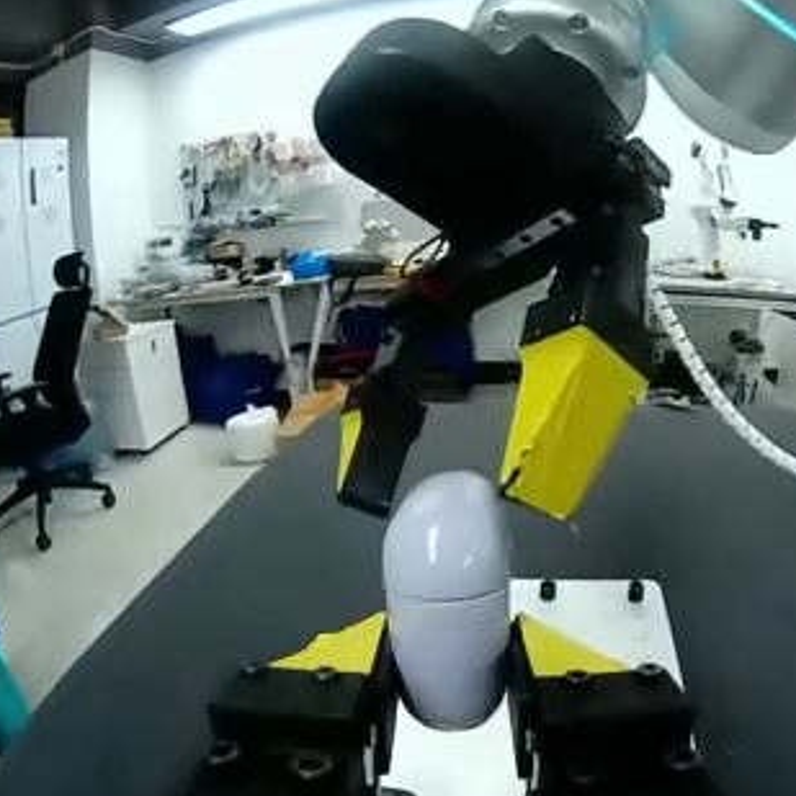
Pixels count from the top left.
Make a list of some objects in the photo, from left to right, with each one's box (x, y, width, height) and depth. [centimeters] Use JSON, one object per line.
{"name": "white drawer cabinet", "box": [80, 322, 108, 129], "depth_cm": 230.2}
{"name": "white workbench", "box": [137, 273, 265, 124], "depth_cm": 266.2}
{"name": "white bucket", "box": [224, 407, 54, 57], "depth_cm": 234.3}

